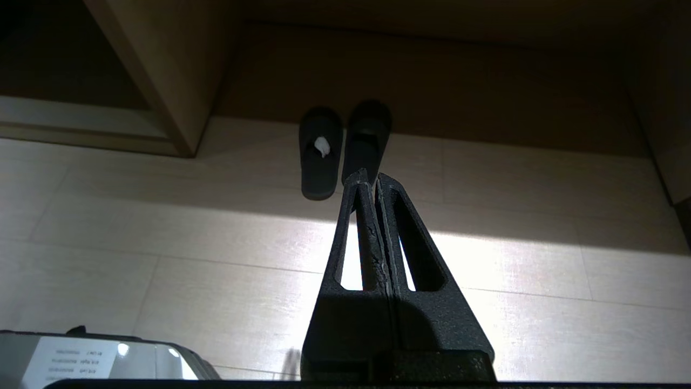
Farther one, the surface at (163, 235) or the surface at (86, 41)? Use a full sentence.
Answer: From the camera's viewpoint, the farther of the surface at (163, 235) and the surface at (86, 41) is the surface at (86, 41).
Distance of the surface at (116, 192) from the lens? No need to be exact. Use a full sentence.
Answer: The camera is separated from the surface at (116, 192) by 0.80 m.
Depth-wise, how much farther is the surface at (526, 103) than the surface at (250, 289)? No need to be exact. Use a full sentence.
Answer: The distance from the camera to the surface at (526, 103) minus the distance to the surface at (250, 289) comes out to 0.25 m.
Quick check: how far is the surface at (51, 192) from the surface at (86, 41)? No need to be exact. Use a full sentence.
Answer: Measured in 3D, the distance from the surface at (51, 192) to the surface at (86, 41) is 0.41 m.
Find the depth of the surface at (51, 192). No need to be exact. Use a full sentence.
Answer: Seen from the camera, the surface at (51, 192) lies at a depth of 0.80 m.
In the actual world, the surface at (250, 289) is how far from the surface at (526, 103)? No need to be exact. Use a full sentence.
Answer: Between the surface at (250, 289) and the surface at (526, 103), the distance is 0.86 m.
